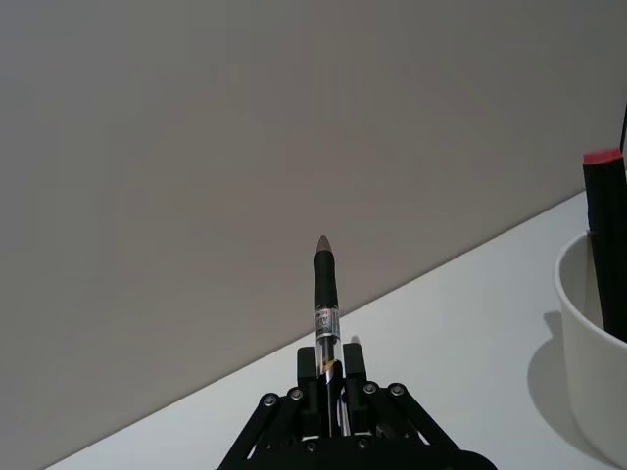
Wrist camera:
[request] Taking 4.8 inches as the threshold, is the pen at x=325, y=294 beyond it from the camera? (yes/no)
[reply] Yes
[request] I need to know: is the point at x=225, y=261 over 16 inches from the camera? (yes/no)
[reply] No
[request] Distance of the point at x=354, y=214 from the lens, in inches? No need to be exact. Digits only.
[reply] 12
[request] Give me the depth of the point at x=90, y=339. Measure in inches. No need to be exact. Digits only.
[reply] 11
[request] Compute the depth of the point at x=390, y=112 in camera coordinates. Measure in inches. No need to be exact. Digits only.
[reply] 11
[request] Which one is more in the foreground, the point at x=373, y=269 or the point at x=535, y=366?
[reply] point at x=535, y=366
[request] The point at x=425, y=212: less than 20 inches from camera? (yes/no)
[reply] Yes
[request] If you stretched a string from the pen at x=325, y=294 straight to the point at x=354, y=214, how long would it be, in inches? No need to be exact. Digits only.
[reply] 5
